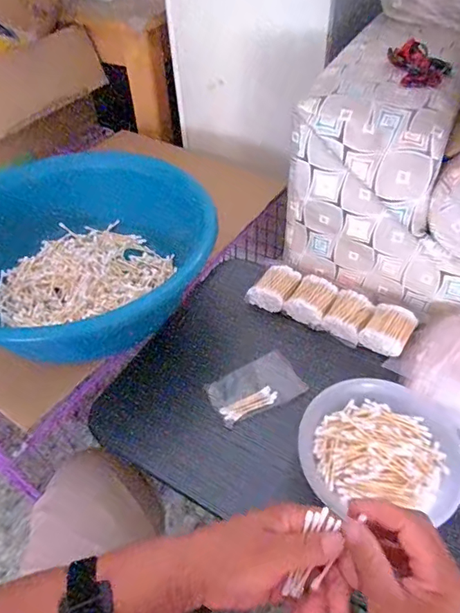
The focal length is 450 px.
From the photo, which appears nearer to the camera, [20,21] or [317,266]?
[317,266]

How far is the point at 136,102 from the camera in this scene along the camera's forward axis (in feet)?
3.783

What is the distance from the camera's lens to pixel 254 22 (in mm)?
850

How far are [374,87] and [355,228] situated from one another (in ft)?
0.580

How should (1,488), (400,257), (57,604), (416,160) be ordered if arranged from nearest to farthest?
1. (57,604)
2. (416,160)
3. (400,257)
4. (1,488)

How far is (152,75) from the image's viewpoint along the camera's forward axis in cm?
112.8

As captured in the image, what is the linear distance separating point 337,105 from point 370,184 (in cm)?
10.2

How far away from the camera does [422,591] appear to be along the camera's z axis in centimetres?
30.3

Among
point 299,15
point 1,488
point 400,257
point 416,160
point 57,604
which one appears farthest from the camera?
point 1,488

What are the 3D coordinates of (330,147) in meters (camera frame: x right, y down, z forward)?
(0.125, -0.198, 0.554)

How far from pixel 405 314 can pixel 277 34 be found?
1.957 ft

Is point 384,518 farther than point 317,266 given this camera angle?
No

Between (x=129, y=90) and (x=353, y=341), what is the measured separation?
89.1 centimetres

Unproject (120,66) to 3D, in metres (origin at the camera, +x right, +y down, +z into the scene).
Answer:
(-0.268, -0.589, 1.089)

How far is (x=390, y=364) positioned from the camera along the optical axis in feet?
2.041

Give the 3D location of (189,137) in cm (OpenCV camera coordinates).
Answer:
(-9.5, -39.4, 103.7)

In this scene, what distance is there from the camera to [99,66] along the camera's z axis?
1064mm

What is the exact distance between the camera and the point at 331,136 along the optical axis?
541mm

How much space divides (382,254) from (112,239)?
45.2 centimetres

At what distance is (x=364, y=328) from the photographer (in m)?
0.639

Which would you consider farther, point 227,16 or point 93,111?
point 93,111

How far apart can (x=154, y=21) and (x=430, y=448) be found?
1.082 m

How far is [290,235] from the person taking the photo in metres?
0.701
